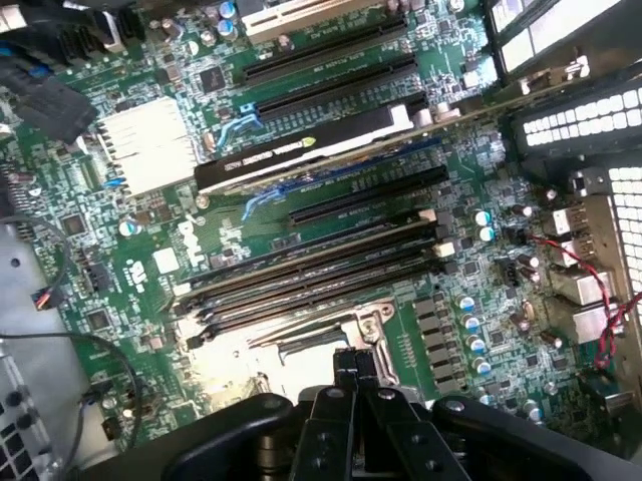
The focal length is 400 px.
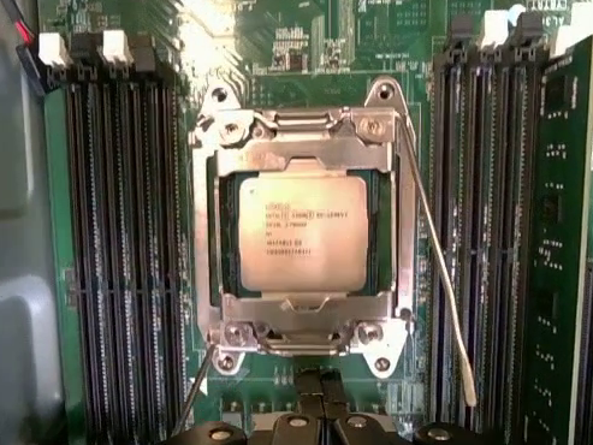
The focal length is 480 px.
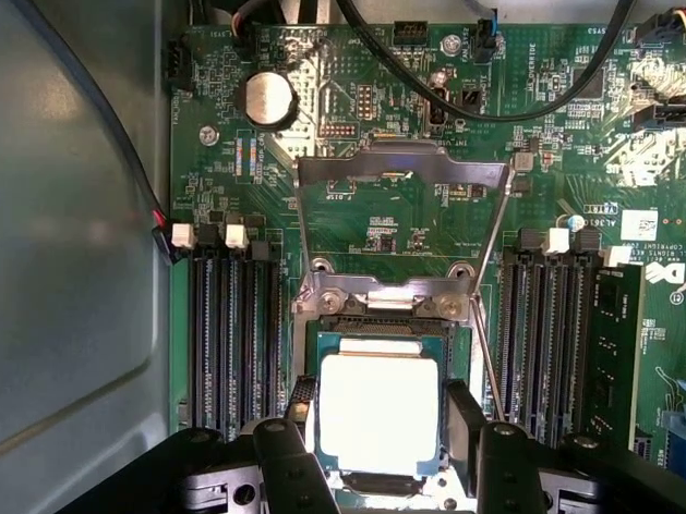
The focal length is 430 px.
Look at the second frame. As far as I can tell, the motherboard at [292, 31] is 6.5 inches from the camera.
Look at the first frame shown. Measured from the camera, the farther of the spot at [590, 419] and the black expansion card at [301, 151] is the spot at [590, 419].
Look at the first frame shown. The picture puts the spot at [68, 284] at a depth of 9.4 inches.
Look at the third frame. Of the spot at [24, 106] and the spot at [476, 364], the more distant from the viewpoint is the spot at [476, 364].
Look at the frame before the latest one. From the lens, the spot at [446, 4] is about 6.4 inches away.
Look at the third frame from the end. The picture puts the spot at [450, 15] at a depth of 8.3 inches.
